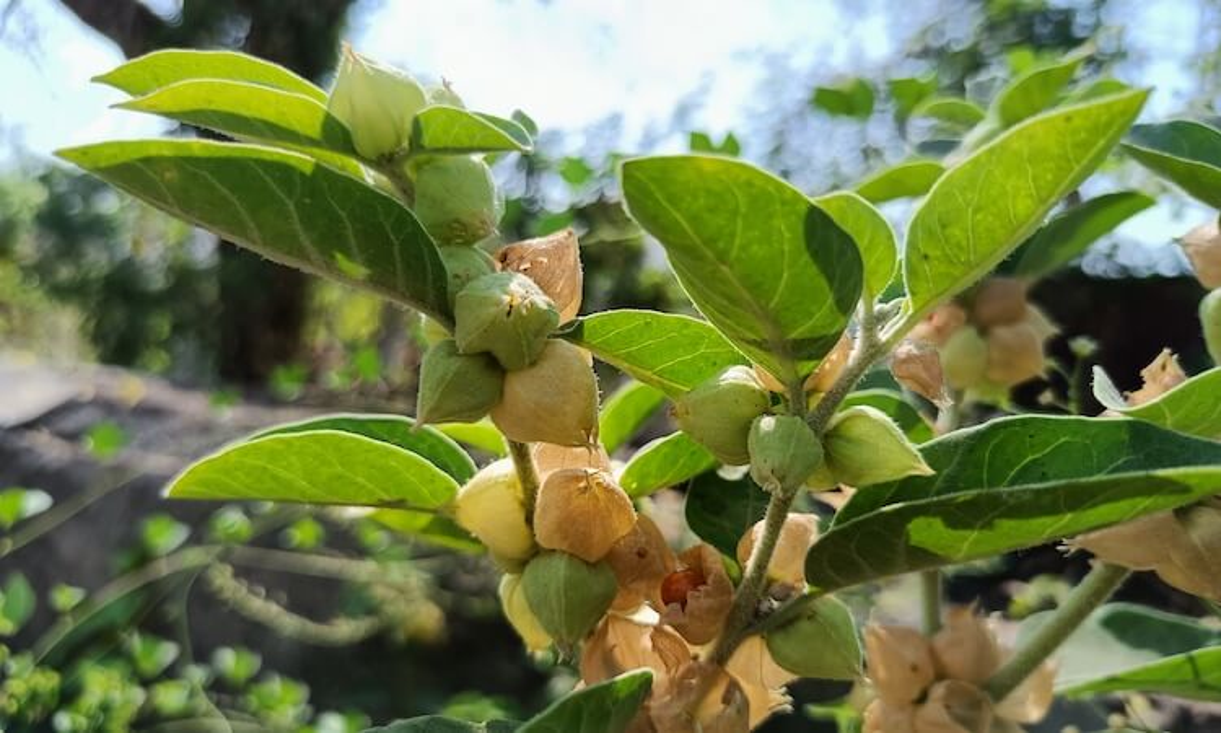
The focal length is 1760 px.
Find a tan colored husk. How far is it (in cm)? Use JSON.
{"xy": [551, 399], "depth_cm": 26.3}
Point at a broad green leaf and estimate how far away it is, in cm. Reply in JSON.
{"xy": [280, 212], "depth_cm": 25.9}
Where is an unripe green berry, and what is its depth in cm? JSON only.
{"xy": [503, 318], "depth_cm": 25.6}
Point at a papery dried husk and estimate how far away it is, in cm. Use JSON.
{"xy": [582, 513], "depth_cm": 28.5}
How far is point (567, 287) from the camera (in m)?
0.283
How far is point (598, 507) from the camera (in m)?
0.285
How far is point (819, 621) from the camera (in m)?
0.293
